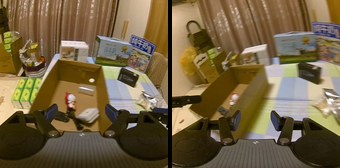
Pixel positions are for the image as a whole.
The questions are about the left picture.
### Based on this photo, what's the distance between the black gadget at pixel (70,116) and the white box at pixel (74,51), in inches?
Roughly 16.3 in.

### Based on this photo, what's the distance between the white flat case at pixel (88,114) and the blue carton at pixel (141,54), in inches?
Roughly 26.3 in.

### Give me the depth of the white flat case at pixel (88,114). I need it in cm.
It's roughly 31.5 cm from the lens.

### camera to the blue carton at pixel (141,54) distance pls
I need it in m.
That's 0.658 m.

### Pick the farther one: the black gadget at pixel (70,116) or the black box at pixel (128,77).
The black box lies farther out.

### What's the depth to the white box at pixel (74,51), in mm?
Maybe 596 mm.

